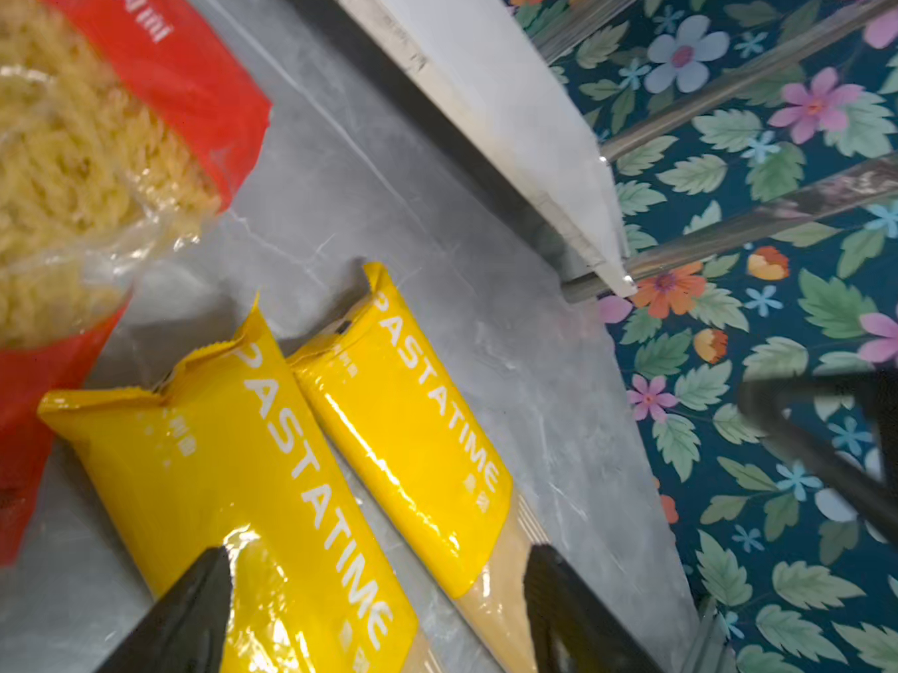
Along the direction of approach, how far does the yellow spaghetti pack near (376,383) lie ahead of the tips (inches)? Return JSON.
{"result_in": 5.0}
